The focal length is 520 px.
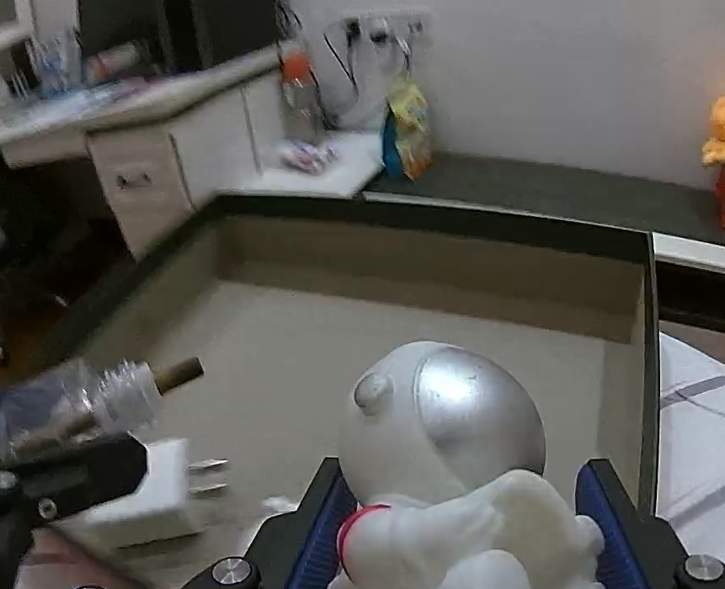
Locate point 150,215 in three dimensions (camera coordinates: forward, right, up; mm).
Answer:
(1123, -495, 186)

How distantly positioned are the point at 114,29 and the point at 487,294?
5.241ft

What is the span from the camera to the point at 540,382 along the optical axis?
0.231m

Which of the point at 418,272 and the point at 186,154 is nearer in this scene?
the point at 418,272

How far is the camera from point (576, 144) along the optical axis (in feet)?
3.705

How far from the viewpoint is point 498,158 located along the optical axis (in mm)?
1234

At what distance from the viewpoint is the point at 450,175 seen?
1.175 meters

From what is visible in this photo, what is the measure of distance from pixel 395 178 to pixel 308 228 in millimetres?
910

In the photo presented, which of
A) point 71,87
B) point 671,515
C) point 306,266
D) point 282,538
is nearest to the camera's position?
point 282,538

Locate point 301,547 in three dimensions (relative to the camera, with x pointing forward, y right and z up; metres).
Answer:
(0.077, -0.011, -0.040)

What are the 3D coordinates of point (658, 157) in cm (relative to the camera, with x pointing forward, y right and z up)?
(104.5, 67.5, 33.9)

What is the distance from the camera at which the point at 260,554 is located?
0.077 meters

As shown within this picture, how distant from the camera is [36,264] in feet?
5.147

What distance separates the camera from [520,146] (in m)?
1.203

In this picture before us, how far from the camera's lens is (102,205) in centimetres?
218.3

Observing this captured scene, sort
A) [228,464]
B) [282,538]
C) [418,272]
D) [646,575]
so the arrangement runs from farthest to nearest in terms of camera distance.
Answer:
1. [418,272]
2. [228,464]
3. [282,538]
4. [646,575]

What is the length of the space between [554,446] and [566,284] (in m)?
0.094

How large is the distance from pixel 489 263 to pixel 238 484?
0.169 metres

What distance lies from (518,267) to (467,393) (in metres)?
0.193

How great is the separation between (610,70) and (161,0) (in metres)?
1.038

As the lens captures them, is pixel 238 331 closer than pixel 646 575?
No

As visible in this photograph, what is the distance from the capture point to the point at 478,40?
1094 mm
